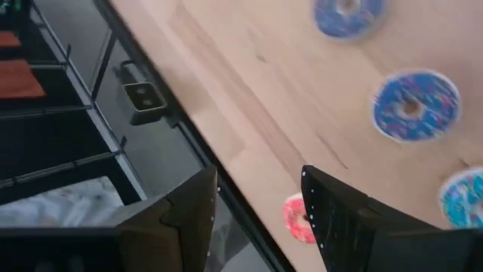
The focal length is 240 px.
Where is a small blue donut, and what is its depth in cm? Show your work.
Location: (344, 23)
Edge pixels: (316, 19), (376, 19)
Span in pixels = 376 - 316 = 60 px
Physical span ≈ 4.0 cm
Depth = focal length · physical span / span in pixels = 240 · 4.0 / 60 = 16.0 cm
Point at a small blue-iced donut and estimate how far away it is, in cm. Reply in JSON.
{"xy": [462, 190], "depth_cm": 14.9}
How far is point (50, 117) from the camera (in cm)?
194.5
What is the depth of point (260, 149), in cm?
25.4
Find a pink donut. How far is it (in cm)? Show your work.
Location: (296, 219)
Edge pixels: (290, 197), (303, 241)
Span in pixels = √((303 - 290)² + (241 - 197)²) = 46 px
Physical span ≈ 4.2 cm
Depth = focal length · physical span / span in pixels = 240 · 4.2 / 46 = 21.9 cm
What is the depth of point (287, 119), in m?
0.229
